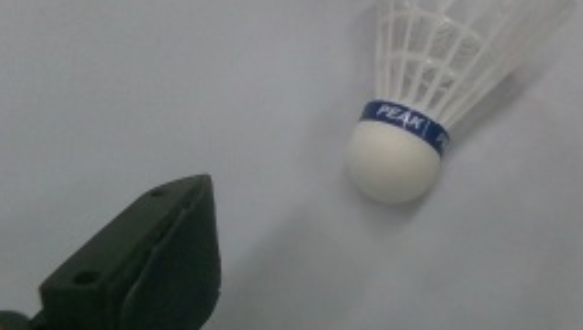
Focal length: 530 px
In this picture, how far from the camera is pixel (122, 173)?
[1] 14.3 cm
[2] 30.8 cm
[1] 14.3 cm

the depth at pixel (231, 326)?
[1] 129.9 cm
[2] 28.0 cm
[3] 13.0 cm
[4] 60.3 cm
[3] 13.0 cm

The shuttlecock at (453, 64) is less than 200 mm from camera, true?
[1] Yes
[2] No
[1] Yes

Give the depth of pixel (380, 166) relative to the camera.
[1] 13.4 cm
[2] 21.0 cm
[1] 13.4 cm

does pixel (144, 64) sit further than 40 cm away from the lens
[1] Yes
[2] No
[2] No

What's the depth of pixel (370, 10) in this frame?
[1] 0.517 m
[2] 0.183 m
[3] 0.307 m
[2] 0.183 m

